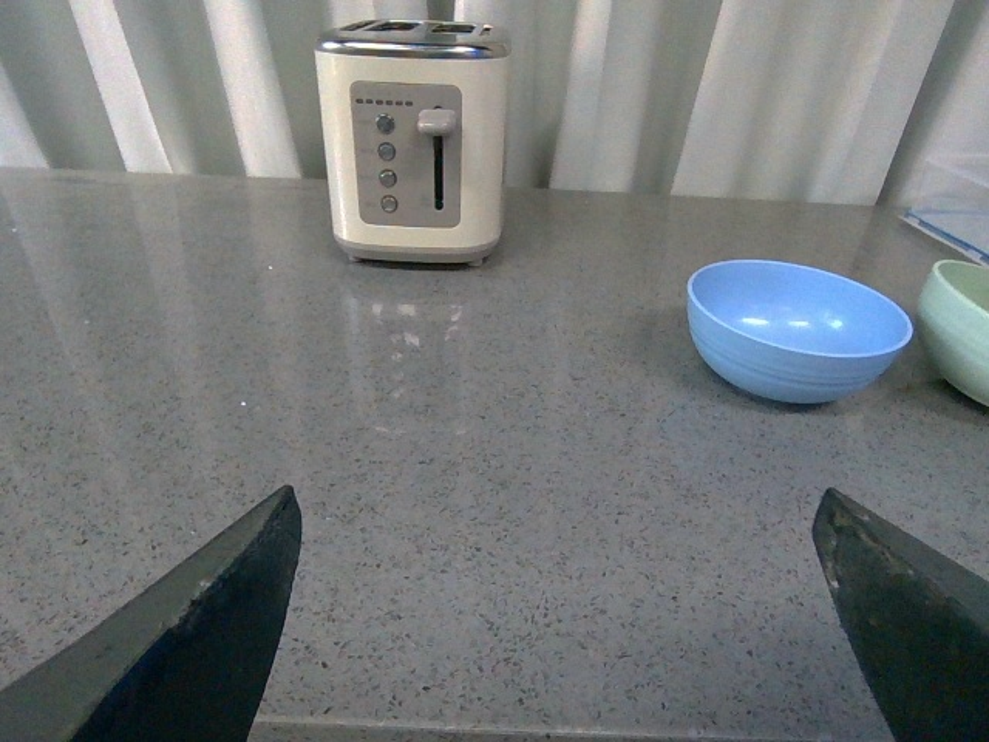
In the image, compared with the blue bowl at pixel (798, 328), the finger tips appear lower.
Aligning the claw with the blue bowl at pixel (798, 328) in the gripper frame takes 21 centimeters to the right and 12 centimeters down.
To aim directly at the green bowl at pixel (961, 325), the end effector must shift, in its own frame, down.
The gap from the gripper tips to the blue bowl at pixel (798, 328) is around 40 centimeters.
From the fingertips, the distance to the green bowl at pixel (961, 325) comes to 38 centimeters.
